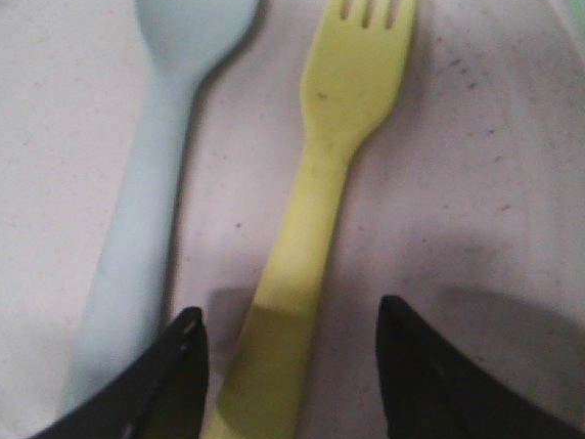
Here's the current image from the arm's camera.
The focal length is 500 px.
### Quick one: depth of the spoon at (152, 194)?
12.8 cm.

### If I'm looking through this camera, how far away is pixel (289, 124)?
13.4 cm.

### 6 cm: is pixel (524, 155) farther than that from the camera?
Yep.

### Report the depth value at pixel (362, 110).
12.7 cm.

### Could you work out the distance between the spoon at (152, 194) and pixel (96, 283)?
2.6 cm.

### how far is it pixel (362, 110) to pixel (442, 121)
2.4 cm.

### Along the viewing direction, how far away is pixel (121, 47)?
13.0 cm.

